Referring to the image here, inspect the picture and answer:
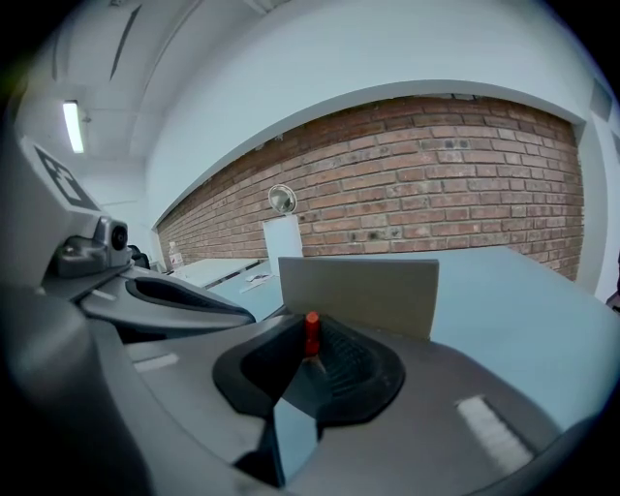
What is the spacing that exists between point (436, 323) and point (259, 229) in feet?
2.899

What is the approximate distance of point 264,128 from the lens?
0.541 meters

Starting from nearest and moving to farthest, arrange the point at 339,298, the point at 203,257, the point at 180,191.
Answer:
the point at 339,298 → the point at 180,191 → the point at 203,257

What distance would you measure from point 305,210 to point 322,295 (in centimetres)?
60.5

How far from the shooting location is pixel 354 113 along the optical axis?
49.2 centimetres

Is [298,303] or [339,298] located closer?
[339,298]

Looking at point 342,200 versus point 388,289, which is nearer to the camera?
point 388,289

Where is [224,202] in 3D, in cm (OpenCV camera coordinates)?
(-63.7, -31.3, 95.2)

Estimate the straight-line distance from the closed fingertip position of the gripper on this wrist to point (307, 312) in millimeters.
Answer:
47

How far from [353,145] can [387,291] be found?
2.106 feet

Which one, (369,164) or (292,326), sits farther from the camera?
(369,164)

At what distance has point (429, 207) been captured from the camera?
46.9 centimetres

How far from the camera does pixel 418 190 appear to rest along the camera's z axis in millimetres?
474

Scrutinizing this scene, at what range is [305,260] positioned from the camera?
144 mm

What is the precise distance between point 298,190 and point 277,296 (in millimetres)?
515

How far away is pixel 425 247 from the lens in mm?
505

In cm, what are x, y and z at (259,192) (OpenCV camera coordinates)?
(-30.4, -31.1, 79.4)

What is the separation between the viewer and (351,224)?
0.622 metres

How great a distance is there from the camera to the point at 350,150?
1.794 feet

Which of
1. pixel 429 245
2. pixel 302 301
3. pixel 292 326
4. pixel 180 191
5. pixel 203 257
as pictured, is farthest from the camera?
pixel 203 257

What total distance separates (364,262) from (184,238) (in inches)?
81.68

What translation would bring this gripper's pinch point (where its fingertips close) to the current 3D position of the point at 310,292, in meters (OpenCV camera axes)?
(0.006, -0.006, 0.038)

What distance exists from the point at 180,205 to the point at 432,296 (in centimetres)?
210.6

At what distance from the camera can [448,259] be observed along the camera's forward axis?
396 mm

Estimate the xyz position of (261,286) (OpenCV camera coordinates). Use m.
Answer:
(-0.170, 0.136, 0.468)

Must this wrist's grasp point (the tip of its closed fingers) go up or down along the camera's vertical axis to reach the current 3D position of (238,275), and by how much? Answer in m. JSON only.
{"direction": "down", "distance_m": 0.080}

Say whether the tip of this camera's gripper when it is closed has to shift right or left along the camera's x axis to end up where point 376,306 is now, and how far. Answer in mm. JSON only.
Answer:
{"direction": "right", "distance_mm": 60}
